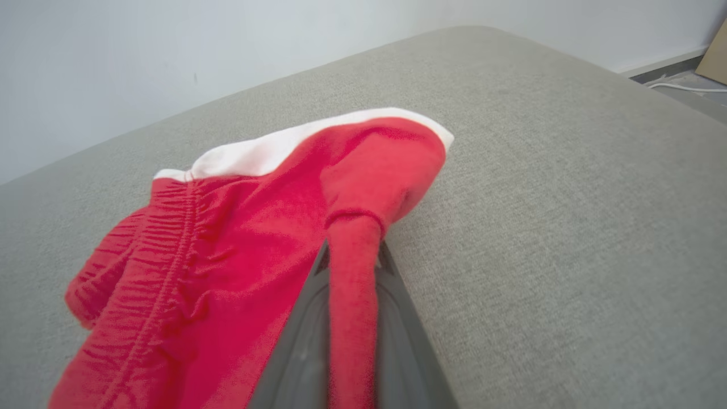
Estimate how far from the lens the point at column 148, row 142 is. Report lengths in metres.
0.269 m.
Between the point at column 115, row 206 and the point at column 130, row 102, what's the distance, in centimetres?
38.1 cm.
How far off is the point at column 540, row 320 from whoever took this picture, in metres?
0.112 m.
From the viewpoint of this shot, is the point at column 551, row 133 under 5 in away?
No.
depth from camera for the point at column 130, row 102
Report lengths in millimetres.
463 mm.
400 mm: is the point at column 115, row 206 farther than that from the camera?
No.
